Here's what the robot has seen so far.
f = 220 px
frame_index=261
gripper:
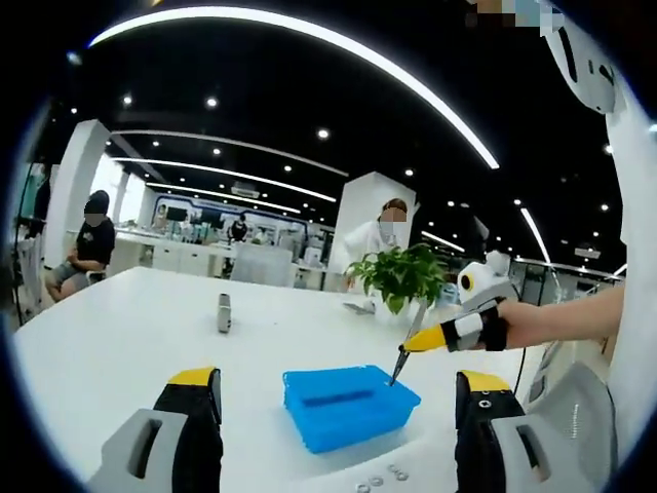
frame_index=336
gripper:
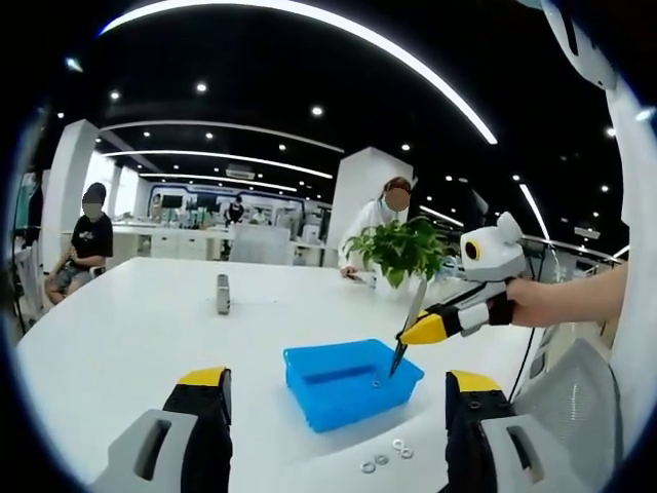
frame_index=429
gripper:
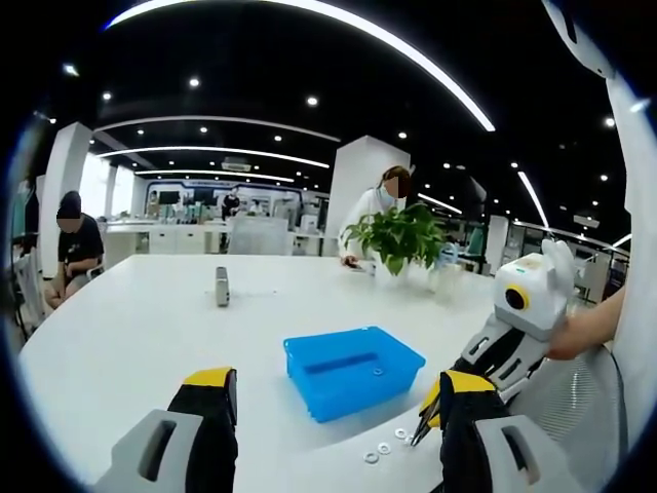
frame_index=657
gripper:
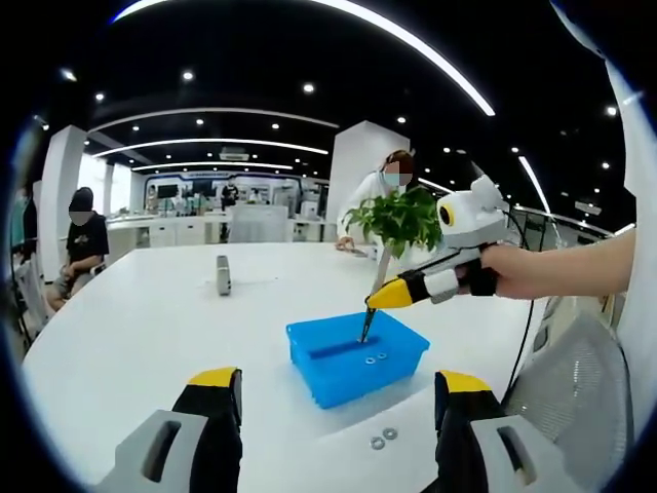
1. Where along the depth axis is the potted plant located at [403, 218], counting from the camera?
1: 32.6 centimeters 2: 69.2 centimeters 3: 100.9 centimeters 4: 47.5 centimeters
2
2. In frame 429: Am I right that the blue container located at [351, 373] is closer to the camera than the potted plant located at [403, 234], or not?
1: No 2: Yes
2
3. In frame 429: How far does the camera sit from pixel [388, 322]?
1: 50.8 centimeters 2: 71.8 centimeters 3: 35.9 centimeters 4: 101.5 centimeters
1
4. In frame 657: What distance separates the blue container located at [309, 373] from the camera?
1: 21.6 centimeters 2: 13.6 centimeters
1
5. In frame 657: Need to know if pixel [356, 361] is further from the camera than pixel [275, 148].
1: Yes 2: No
2
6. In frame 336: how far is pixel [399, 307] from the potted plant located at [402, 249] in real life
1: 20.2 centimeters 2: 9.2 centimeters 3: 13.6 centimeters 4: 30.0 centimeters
1
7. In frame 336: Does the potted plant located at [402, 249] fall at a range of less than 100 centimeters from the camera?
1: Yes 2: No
1
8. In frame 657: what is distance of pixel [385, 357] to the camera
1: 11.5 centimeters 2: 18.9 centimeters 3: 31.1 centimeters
3
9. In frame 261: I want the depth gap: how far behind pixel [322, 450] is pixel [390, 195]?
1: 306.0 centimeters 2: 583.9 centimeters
1
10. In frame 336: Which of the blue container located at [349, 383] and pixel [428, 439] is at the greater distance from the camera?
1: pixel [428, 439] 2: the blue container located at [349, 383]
2
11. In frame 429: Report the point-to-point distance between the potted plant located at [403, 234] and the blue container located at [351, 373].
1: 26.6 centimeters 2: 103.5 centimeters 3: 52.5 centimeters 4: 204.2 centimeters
3
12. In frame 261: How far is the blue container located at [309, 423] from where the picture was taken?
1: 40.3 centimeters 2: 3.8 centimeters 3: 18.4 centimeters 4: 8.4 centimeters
3
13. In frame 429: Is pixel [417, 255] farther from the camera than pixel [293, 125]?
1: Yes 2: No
2
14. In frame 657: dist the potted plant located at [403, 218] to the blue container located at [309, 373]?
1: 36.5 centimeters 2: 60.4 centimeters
2
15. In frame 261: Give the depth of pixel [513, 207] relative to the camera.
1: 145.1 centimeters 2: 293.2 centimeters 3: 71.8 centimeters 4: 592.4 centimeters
2
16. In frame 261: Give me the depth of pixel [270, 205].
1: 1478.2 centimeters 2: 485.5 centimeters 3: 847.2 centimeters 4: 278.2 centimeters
2
